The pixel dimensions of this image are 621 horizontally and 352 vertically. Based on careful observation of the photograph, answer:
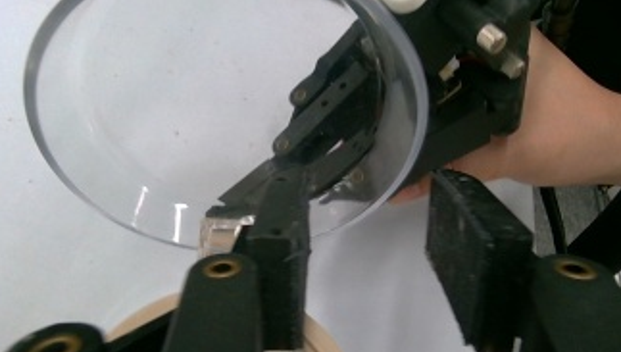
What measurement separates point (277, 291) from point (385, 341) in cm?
16.5

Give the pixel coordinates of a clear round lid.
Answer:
(210, 89)

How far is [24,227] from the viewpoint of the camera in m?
0.213

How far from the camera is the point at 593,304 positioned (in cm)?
6.0

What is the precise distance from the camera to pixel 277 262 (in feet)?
0.245

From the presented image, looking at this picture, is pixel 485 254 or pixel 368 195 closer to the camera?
pixel 485 254

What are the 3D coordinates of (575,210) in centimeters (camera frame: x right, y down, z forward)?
(79.4, 10.3, 120.3)

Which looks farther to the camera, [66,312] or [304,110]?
[66,312]

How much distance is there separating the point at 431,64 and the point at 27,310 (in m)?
0.204

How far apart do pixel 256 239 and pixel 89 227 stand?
180 mm

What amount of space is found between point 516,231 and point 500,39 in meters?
0.071

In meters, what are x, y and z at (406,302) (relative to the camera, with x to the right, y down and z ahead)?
(0.055, 0.073, 0.234)

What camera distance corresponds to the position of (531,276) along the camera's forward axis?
0.071 meters

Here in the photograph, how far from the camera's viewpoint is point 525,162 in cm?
17.5

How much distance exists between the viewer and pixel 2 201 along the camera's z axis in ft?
0.715

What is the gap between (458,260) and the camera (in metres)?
0.085

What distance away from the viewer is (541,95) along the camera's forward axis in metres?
0.168

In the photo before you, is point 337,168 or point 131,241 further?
point 131,241
